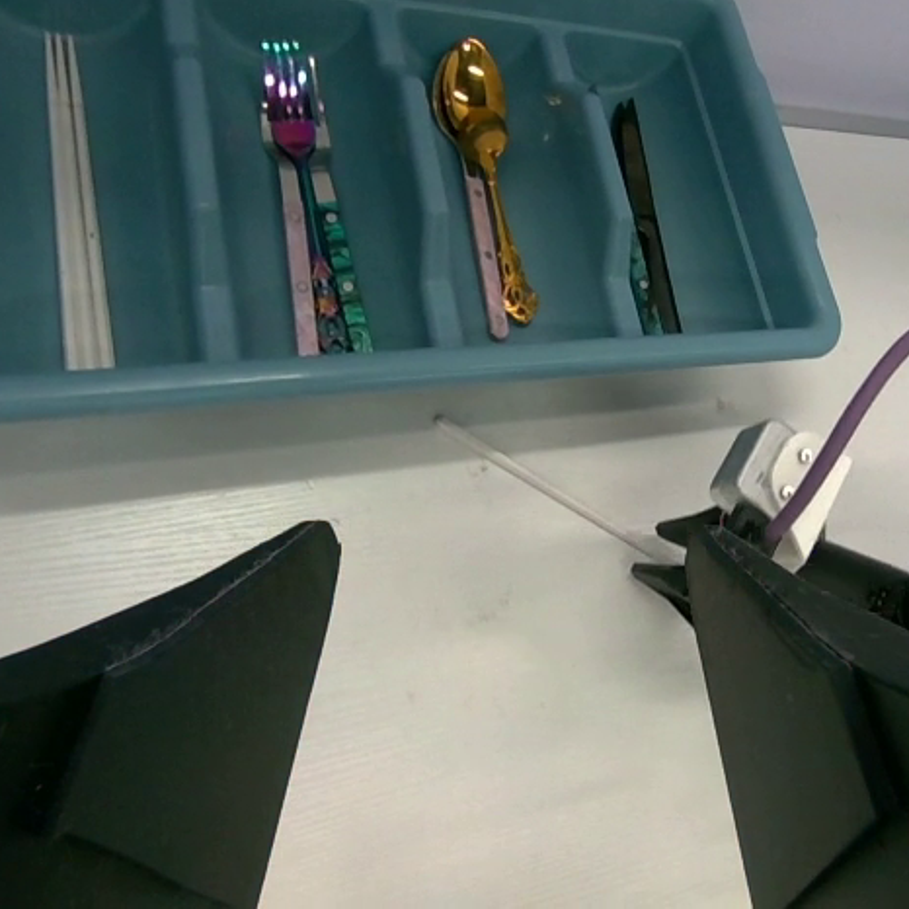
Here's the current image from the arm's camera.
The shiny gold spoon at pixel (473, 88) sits 17.7 inches from the gripper's fingertips.
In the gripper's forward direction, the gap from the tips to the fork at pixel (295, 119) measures 14.8 inches.
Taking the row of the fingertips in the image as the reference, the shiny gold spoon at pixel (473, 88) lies above it.
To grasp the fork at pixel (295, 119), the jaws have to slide left.
